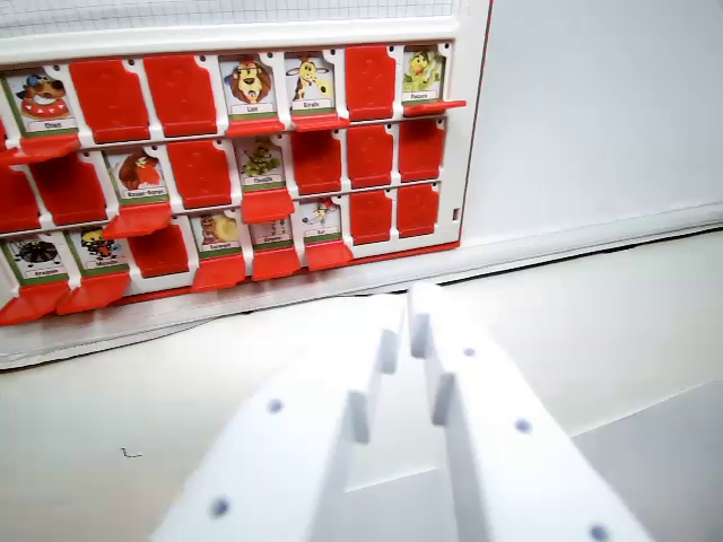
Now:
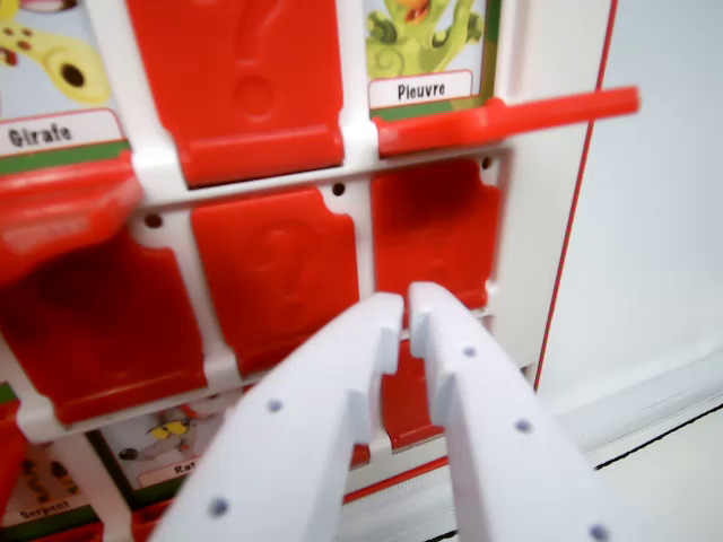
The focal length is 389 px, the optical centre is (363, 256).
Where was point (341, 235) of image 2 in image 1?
[388, 141]
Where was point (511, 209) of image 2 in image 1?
[447, 138]
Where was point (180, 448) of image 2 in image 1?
[321, 222]
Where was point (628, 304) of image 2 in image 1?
[514, 198]
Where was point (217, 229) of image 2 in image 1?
[353, 135]
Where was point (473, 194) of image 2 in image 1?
[433, 131]
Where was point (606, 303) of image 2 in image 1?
[502, 195]
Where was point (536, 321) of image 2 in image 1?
[459, 188]
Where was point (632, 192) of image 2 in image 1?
[515, 142]
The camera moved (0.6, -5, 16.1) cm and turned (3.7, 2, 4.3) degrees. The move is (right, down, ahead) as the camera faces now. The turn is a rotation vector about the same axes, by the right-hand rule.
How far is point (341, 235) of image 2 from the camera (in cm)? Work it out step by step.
Same point in image 1: (388, 141)
Lens distortion: small
With the camera's turn undone = (388, 141) rotated by (-3.7, -2, -4.3) degrees = (366, 167)
Disparity in y = 167 − 235 = -68 px
Pixels from centre = 167 − 256 = -89 px
Depth = (focal length × move down − pixels from centre × move ahead) ÷ disparity = (389 × (-5) − (-89) × 16.1) ÷ (-68) = (-1945 − (-1432.9)) ÷ (-68) = -512.1 ÷ (-68) = 7.5 cm
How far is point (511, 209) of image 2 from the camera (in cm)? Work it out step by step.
Same point in image 1: (447, 138)
Lens distortion: small
With the camera's turn undone = (447, 138) rotated by (-3.7, -2, -4.3) degrees = (424, 160)
Disparity in x = 424 − 511 = -87 px
Pixels from centre = 424 − 363 = 61 px
Depth = (focal length × move right − pixels from centre × move ahead) ÷ disparity = (389 × 0.6 − 61 × 16.1) ÷ (-87) = (233.4 − 982.1) ÷ (-87) = -748.7 ÷ (-87) = 8.6 cm
